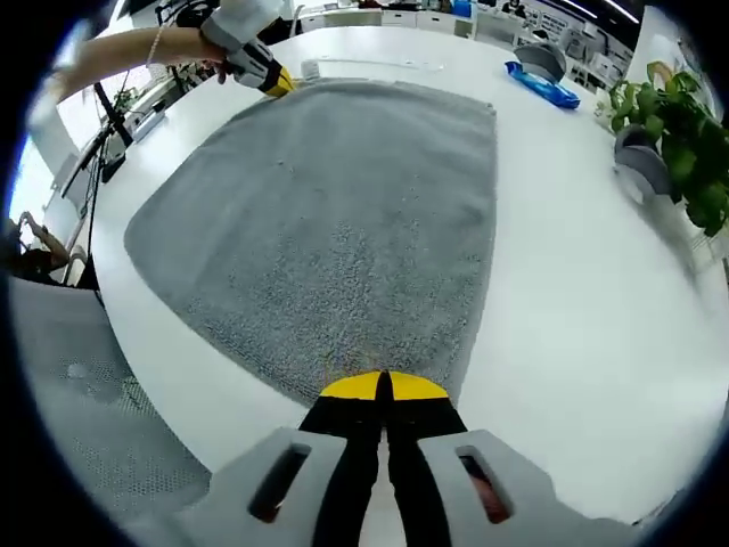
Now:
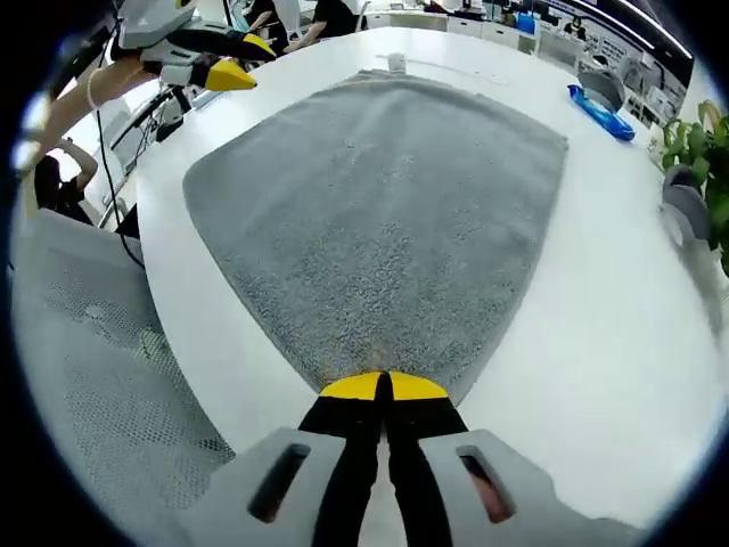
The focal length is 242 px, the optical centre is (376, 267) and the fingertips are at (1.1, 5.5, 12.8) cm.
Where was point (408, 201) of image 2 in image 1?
[354, 203]
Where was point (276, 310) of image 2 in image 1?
[256, 348]
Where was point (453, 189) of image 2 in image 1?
[396, 180]
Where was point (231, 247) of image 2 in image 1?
[191, 295]
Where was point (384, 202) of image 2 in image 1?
[330, 210]
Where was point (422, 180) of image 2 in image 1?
[362, 179]
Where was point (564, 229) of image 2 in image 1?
[515, 195]
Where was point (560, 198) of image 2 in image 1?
[501, 165]
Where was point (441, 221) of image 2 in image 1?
[393, 214]
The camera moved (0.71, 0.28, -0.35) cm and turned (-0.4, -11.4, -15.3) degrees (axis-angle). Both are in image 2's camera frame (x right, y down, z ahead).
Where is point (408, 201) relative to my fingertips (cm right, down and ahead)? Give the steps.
Match in image 1: (354, 203)
Lens distortion: too large to triangulate
Depth by eye ~ 17.2 cm
Right of the camera ~ 2.3 cm
Down from the camera ~ -4.9 cm
From the fingertips = (right, down, depth) - fingertips = (2.3, -4.9, 17.2) - (1.1, 5.5, 12.8) = (1.2, -10.4, 4.4) cm
Is that point where the fingertips would close? no
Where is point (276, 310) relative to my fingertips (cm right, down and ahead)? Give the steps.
Match in image 1: (256, 348)
Lens distortion: too large to triangulate
Depth by eye ~ 14.4 cm
Right of the camera ~ -6.4 cm
Down from the camera ~ 2.8 cm
From the fingertips = (right, down, depth) - fingertips = (-6.4, 2.8, 14.4) - (1.1, 5.5, 12.8) = (-7.5, -2.7, 1.6) cm
Is that point where the fingertips would close? no
